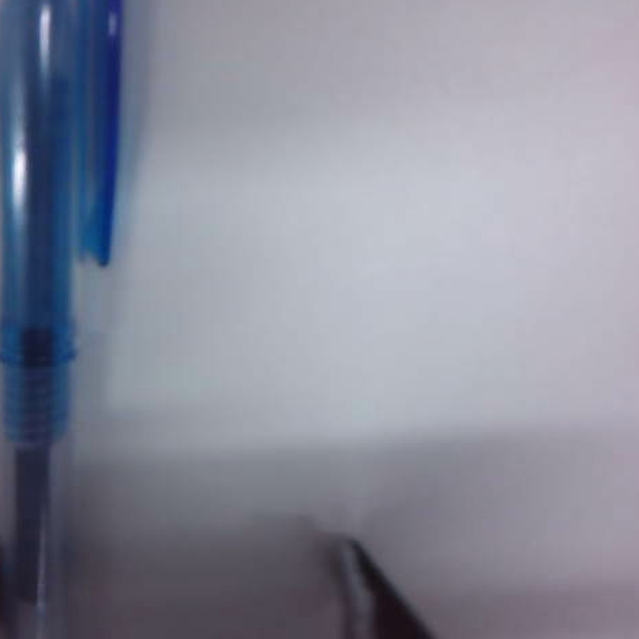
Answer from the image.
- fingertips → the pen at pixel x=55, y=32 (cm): 7
